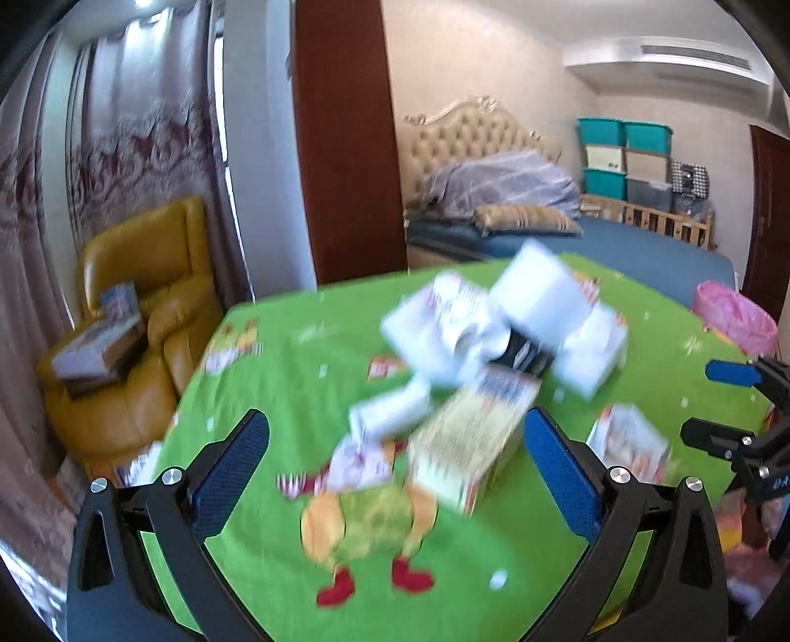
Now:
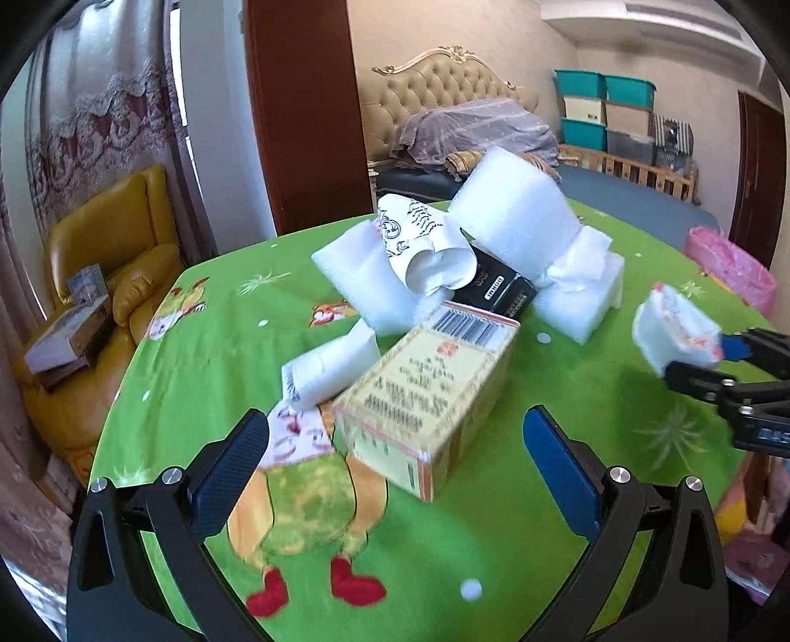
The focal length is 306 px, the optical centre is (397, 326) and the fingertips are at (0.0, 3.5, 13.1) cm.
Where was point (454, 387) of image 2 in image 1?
[492, 434]
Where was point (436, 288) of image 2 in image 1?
[478, 356]
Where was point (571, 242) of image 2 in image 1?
[583, 321]
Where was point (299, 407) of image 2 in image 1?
[366, 446]
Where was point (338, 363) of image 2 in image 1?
[400, 412]
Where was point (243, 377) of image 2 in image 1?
[310, 417]
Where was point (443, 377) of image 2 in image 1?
[485, 426]
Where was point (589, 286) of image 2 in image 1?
[596, 354]
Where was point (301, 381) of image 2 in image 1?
[370, 426]
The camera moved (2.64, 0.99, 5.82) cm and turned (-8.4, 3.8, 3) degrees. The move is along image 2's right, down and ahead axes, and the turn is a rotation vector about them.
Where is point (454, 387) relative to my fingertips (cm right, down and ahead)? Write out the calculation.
Same point in image 1: (492, 434)
Lens distortion: too large to triangulate
Depth ≈ 13.2 cm
Right of the camera = (x - centre x) · depth / focal length = (454 - 397) · 13.2 / 306 = 2.5 cm
Down from the camera = (y - centre y) · depth / focal length = (387 - 326) · 13.2 / 306 = 2.6 cm
Offset = (right, down, depth) - fingertips = (2.5, 2.6, 13.2) - (0.0, 3.5, 13.1) = (2.5, -0.9, 0.1) cm
Between the fingers? maybe
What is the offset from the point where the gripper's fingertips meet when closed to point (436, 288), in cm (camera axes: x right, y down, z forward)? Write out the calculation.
Same point in image 1: (478, 356)
Lens distortion: small
Corrected for the turn = (478, 356) rotated by (8.4, -3.8, -3) degrees = (457, 307)
Shift in x = 457 - 436 = 21 px
Pixels from centre = 457 - 397 = 60 px
Depth = (focal length · move right - pixels from centre · move ahead) / shift = (306 · 2.64 - 60 · 5.82) / 21 = (807.84 - 349.2) / 21 = 458.64 / 21 = 21.8 cm
Right of the camera = (x - centre x) · depth / focal length = (436 - 397) · 21.8 / 306 = 2.8 cm
Down from the camera = (y - centre y) · depth / focal length = (288 - 326) · 21.8 / 306 = -2.7 cm
Offset = (right, down, depth) - fingertips = (2.8, -2.7, 21.8) - (0.0, 3.5, 13.1) = (2.8, -6.2, 8.7) cm
Between the fingers? no
